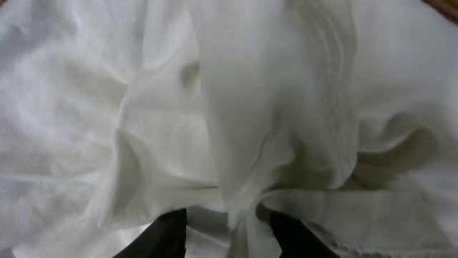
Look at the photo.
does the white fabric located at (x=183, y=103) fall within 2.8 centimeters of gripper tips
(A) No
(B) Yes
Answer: A
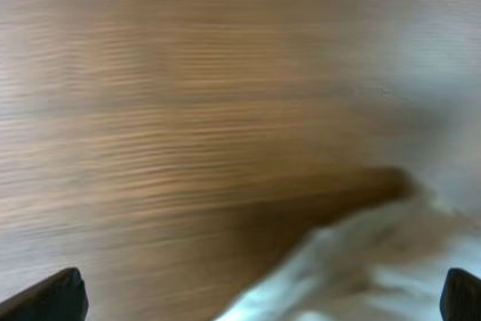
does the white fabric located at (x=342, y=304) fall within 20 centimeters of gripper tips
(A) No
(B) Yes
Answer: B
